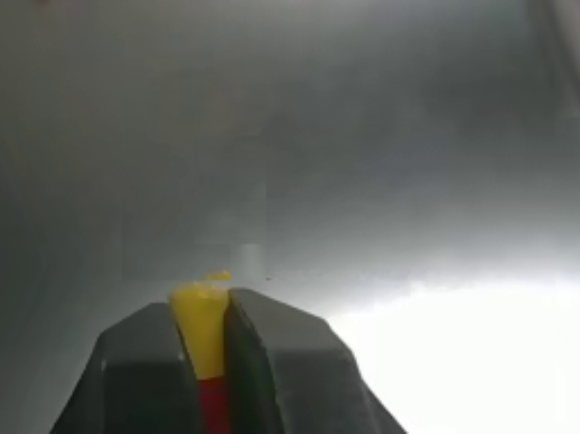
Prompt: Distance of the red-yellow capsule seen at [197, 310] from camera < 9 inches?
Response: Yes.

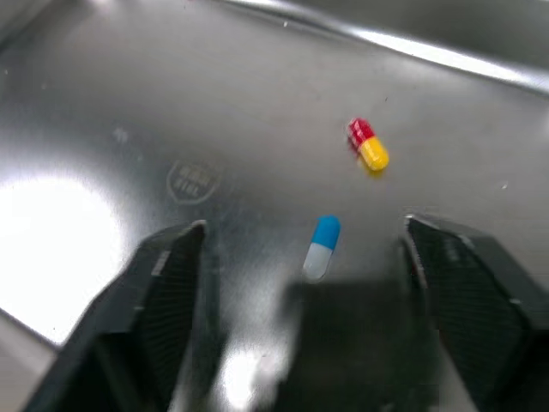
Prompt: Distance of the point at [523, 223] from camera < 2.9 inches?
Response: No.

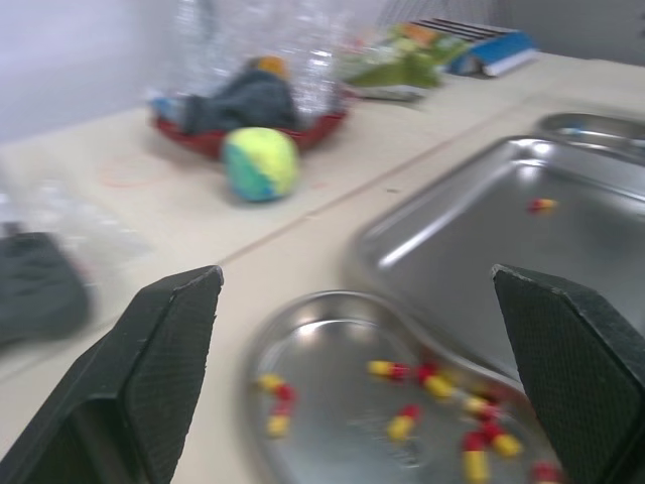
Prompt: Distance of the green-yellow ball seen at [259, 162] from camera < 6 inches?
Response: No.

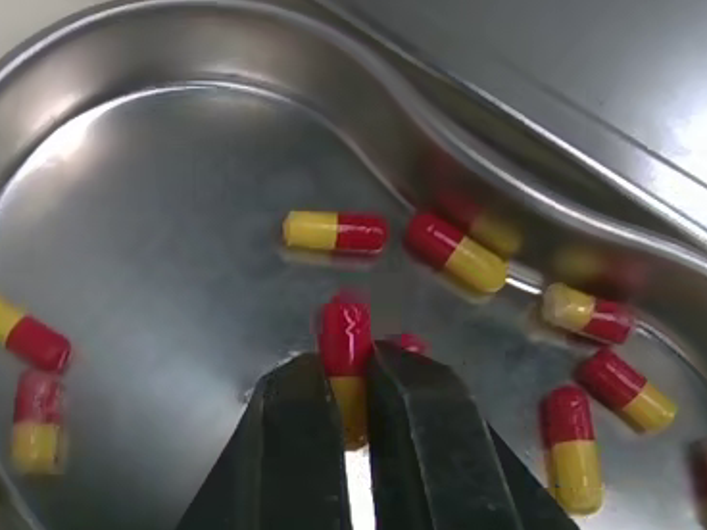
Prompt: Distance of the red-yellow capsule seen at [341, 338] from camera < 2 inches?
Response: No.

